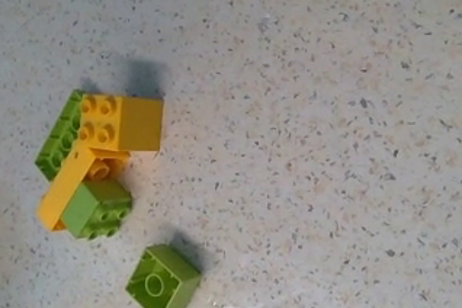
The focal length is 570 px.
Putting the single-stud green brick at (x=163, y=284) and the smaller green brick at (x=63, y=135) in a lunchbox without changing their sideways order in the image, on which side does the single-stud green brick at (x=163, y=284) end up: left or right? Answer: right
Counting pixel rows from the top of the image, which of the smaller green brick at (x=63, y=135) or the single-stud green brick at (x=163, y=284) has the lower row index? Answer: the smaller green brick
If a laser pointer's dot moved from the single-stud green brick at (x=163, y=284) to the smaller green brick at (x=63, y=135) on a screen displaying this picture, would it travel right or left? Answer: left
